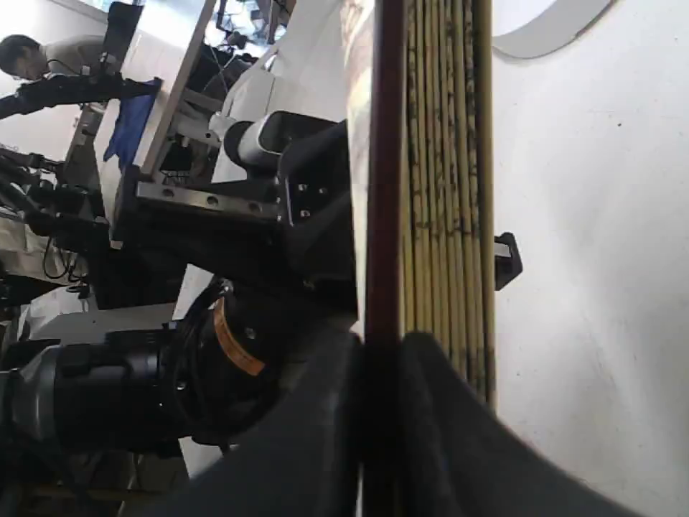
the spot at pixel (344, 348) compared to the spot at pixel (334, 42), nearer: the spot at pixel (344, 348)
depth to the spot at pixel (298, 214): 10.2in
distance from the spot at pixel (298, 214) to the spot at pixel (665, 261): 6.7in
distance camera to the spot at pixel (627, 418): 11.2in
